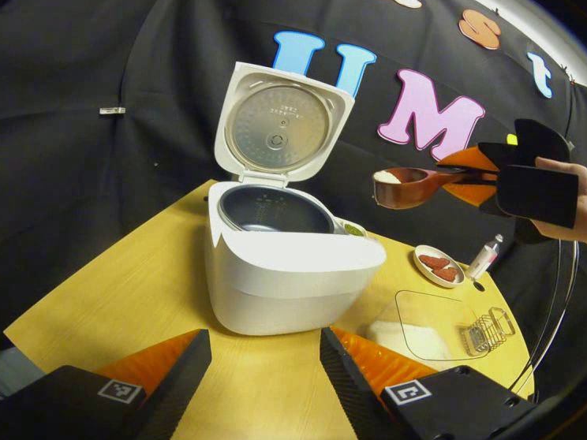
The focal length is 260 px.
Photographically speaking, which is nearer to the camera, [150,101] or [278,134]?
[278,134]

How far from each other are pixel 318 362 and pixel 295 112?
490 millimetres

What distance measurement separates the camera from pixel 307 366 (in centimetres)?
32.3

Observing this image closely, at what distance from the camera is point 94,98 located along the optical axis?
20.42 inches

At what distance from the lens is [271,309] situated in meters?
0.300

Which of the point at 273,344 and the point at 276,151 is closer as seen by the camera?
the point at 273,344

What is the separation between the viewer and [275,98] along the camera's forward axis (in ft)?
1.319

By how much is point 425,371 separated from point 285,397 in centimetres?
27.2

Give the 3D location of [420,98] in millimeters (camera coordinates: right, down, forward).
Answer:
(434, -445, 664)

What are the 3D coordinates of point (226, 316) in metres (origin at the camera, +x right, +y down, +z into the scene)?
(-0.089, 0.151, 0.312)

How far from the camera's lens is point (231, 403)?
233 millimetres

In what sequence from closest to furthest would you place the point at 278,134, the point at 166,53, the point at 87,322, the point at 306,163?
1. the point at 87,322
2. the point at 278,134
3. the point at 306,163
4. the point at 166,53

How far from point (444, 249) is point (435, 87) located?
2.201ft

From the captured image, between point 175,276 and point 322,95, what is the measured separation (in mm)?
468

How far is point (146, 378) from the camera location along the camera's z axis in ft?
0.245

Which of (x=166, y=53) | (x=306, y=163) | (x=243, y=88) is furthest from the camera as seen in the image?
(x=166, y=53)

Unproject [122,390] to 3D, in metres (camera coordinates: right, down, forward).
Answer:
(-0.061, 0.074, 0.056)

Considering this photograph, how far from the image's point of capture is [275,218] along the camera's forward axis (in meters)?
0.540

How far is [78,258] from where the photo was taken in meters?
0.690

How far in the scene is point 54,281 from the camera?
57.2 centimetres

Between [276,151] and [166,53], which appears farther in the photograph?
[166,53]

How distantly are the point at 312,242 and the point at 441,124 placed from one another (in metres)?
0.734

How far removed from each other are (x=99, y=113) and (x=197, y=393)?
0.904 m
